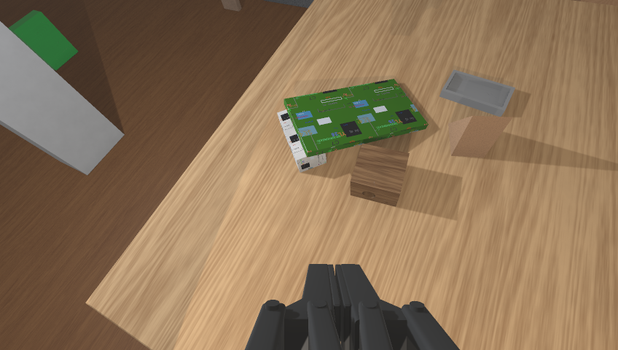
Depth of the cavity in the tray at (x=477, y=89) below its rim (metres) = 0.011 m
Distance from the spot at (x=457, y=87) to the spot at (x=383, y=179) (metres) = 0.284 m
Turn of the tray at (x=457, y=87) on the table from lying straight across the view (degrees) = 33 degrees
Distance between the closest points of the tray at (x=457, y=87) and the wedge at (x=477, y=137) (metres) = 0.034 m
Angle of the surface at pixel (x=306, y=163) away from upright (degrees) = 0 degrees
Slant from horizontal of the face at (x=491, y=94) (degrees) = 0 degrees
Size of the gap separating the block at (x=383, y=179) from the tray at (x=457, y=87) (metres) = 0.185 m
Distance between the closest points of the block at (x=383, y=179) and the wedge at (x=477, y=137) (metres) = 0.085 m
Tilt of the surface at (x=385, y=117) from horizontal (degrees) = 12 degrees
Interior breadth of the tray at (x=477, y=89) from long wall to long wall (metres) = 0.051 m
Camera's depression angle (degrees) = 60 degrees
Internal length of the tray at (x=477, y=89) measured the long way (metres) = 0.102 m
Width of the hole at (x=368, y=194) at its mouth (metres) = 0.021 m
